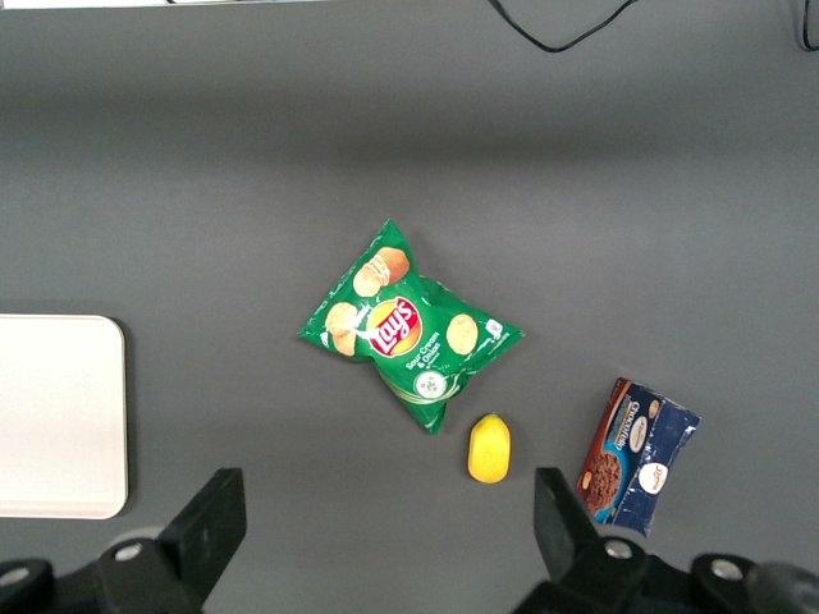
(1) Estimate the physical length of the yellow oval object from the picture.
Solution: 78 mm
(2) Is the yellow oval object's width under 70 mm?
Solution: yep
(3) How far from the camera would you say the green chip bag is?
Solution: 553 mm
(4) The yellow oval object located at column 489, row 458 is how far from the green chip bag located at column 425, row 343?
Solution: 155 mm
